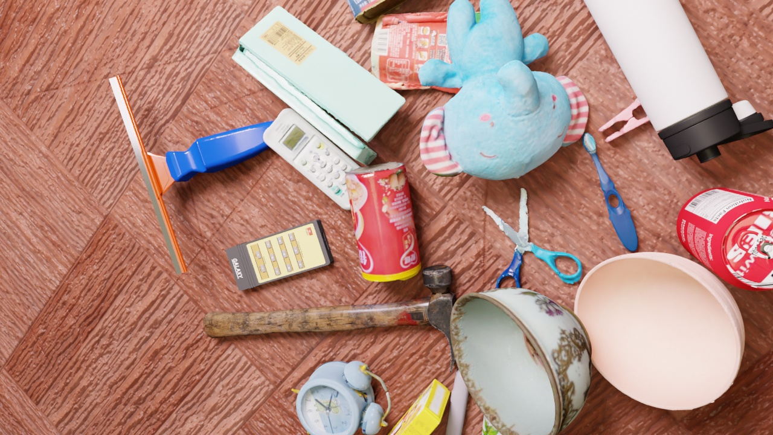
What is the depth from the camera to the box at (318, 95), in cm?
61.4
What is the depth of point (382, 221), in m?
0.574
